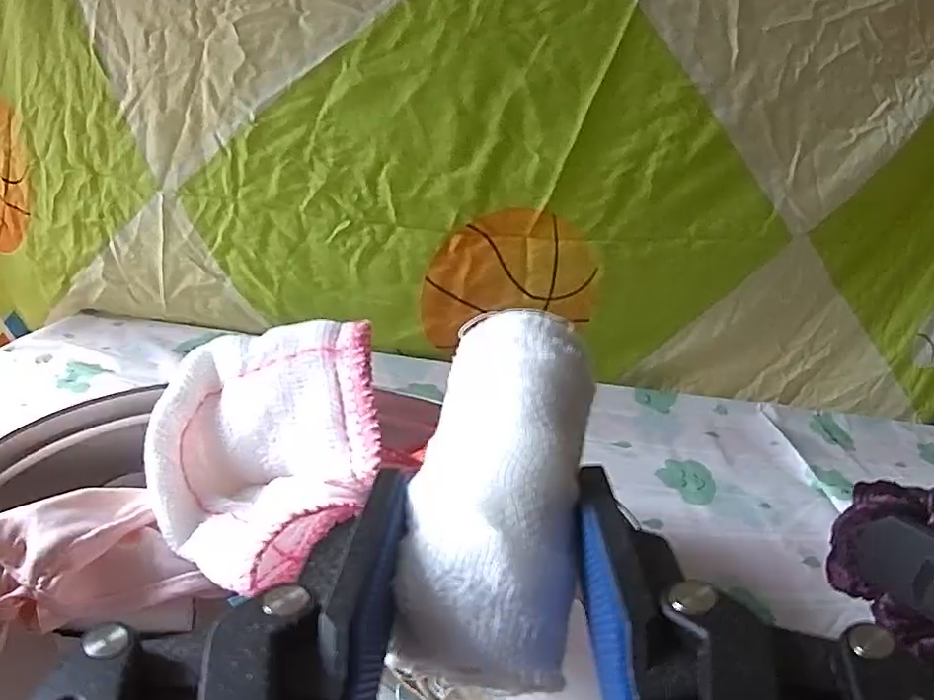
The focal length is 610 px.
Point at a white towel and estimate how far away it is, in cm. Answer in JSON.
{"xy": [487, 564], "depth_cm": 9.6}
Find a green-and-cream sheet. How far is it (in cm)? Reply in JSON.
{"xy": [416, 11], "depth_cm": 42.4}
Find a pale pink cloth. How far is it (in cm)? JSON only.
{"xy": [262, 439], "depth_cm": 19.3}
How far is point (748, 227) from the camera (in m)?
0.48
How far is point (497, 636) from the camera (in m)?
0.09
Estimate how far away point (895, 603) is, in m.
0.12
